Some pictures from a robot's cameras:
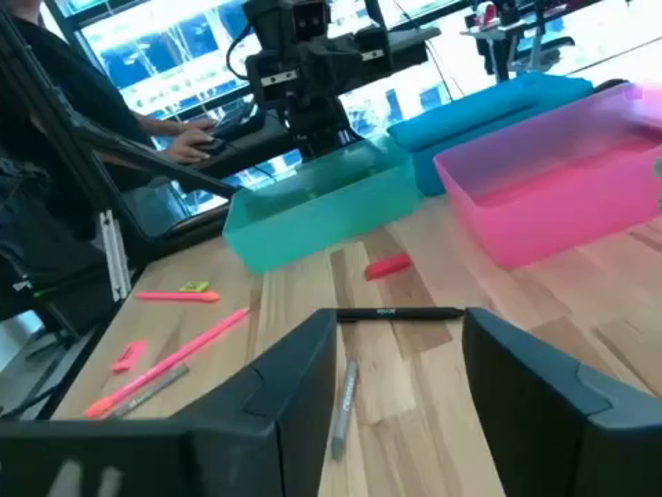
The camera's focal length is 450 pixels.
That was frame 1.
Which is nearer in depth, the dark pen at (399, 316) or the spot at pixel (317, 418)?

the spot at pixel (317, 418)

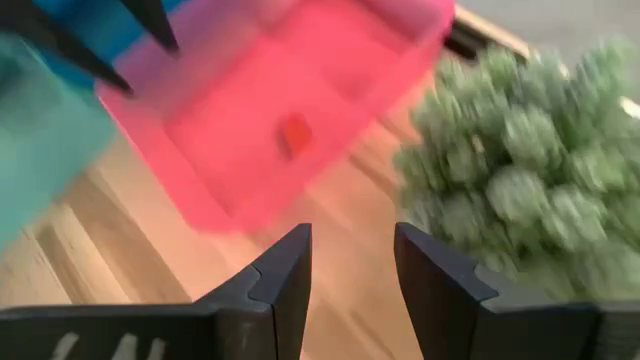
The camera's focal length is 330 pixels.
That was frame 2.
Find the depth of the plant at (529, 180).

~12 centimetres

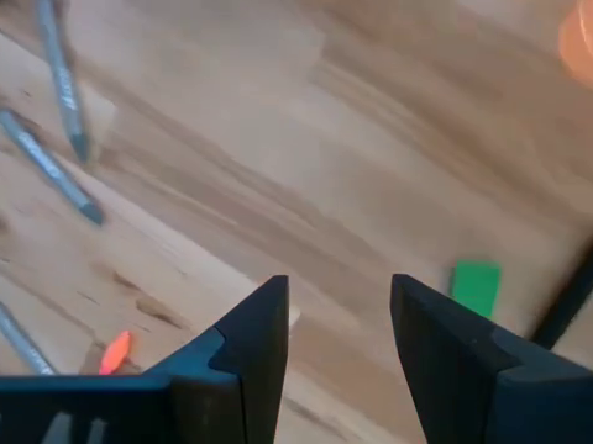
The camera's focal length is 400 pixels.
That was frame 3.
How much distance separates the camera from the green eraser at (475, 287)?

~19 centimetres

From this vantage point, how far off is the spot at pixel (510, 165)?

~18 centimetres

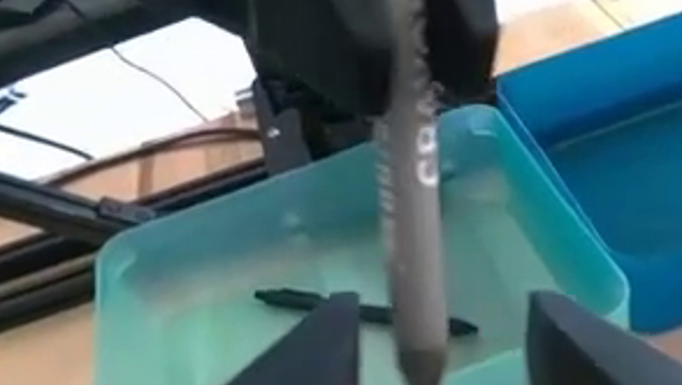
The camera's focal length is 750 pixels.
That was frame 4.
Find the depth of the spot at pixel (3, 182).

~47 centimetres

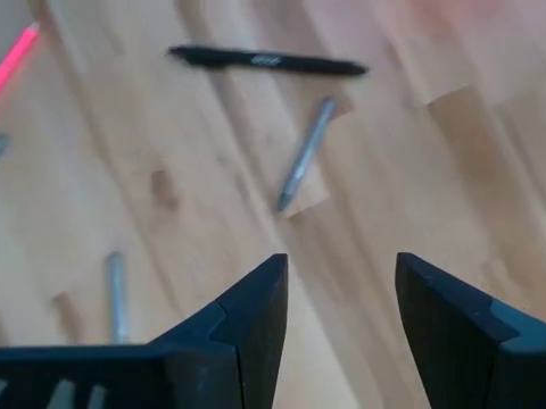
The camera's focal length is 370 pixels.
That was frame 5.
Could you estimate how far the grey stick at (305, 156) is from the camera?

~26 centimetres

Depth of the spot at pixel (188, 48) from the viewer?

~28 centimetres

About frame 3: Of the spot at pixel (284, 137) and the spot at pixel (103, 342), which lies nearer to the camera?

the spot at pixel (284, 137)

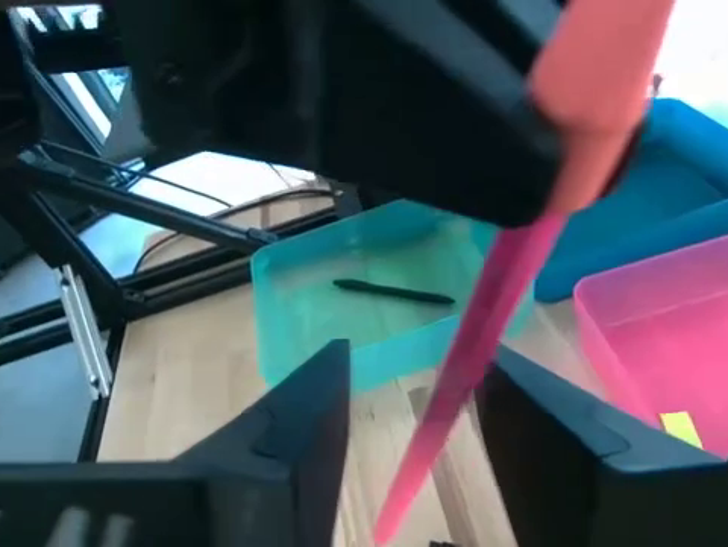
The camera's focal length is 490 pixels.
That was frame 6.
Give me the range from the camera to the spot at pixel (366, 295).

~56 centimetres

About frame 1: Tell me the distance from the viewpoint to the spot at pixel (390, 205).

~56 centimetres

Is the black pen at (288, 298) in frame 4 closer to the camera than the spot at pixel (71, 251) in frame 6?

yes

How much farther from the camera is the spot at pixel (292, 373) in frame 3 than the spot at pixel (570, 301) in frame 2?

9 centimetres

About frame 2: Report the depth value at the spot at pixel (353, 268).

~26 centimetres

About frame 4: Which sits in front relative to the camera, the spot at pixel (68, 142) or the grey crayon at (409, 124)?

the grey crayon at (409, 124)

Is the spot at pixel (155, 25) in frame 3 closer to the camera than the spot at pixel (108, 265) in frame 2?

yes

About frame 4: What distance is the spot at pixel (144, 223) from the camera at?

~50 centimetres

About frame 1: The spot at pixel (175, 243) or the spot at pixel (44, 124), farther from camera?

the spot at pixel (175, 243)

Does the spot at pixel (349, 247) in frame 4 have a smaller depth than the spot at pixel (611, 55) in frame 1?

yes

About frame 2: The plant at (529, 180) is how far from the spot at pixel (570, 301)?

~6 centimetres

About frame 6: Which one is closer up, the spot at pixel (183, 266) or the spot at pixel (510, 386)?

the spot at pixel (510, 386)

